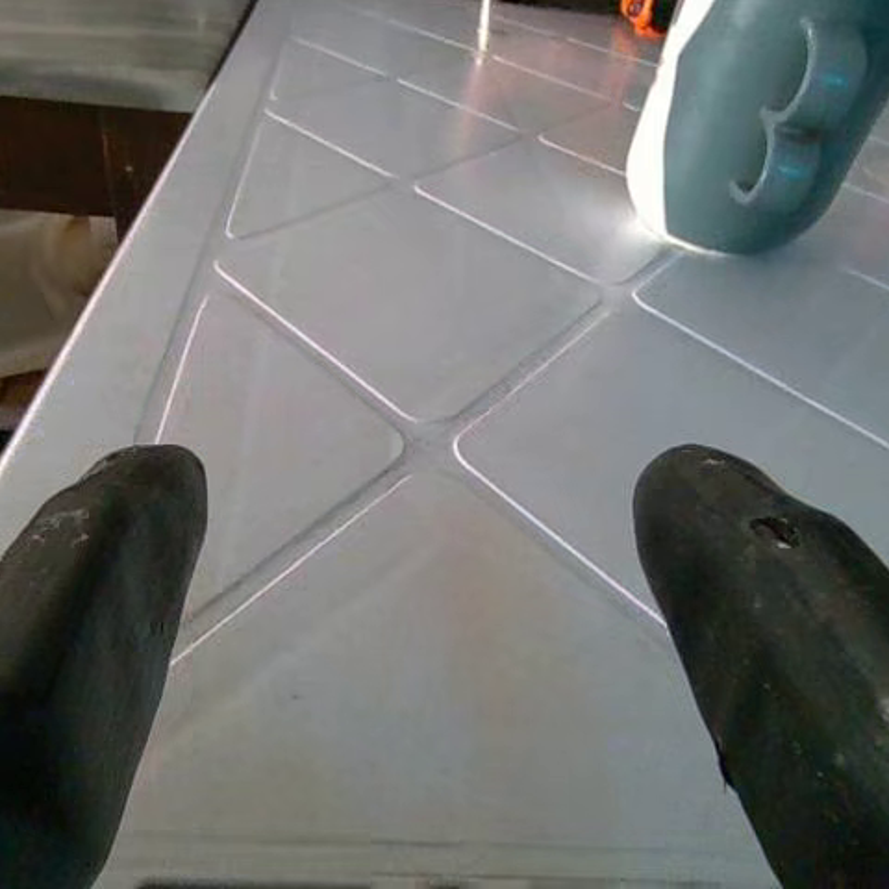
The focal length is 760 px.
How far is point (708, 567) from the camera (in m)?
0.08
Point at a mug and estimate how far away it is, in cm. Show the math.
Location: (771, 112)
Endpoints: (659, 72), (864, 142)
Apparent size = sqrt((864 - 659)^2 + (142 - 72)^2) = 217 px
True size: about 7.1 cm
Depth = focal length * true size / apparent size = 760 * 7.1 / 217 = 24.9 cm
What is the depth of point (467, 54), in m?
0.48
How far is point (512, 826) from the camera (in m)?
0.11
